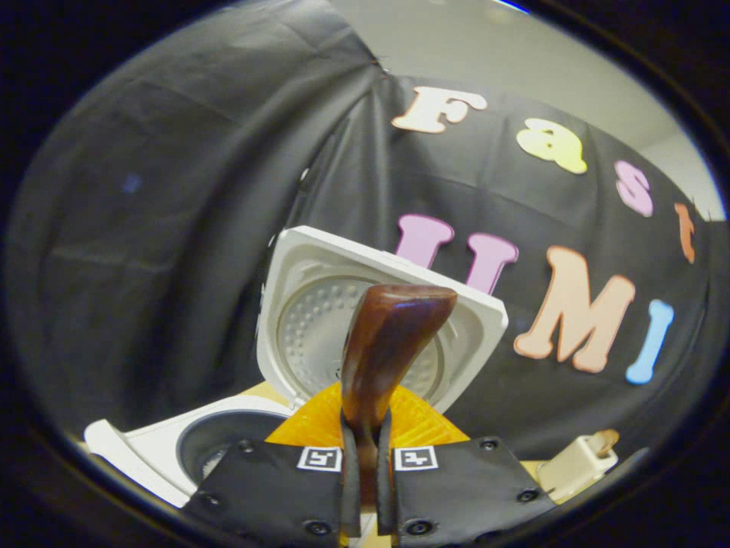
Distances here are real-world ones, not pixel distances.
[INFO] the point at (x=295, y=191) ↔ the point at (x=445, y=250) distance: 0.453 meters.
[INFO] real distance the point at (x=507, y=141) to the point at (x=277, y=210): 0.705 meters.
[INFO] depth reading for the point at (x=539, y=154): 0.492 meters.
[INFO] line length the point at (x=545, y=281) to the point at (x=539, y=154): 0.431 meters.
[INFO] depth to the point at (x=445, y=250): 0.565 meters.
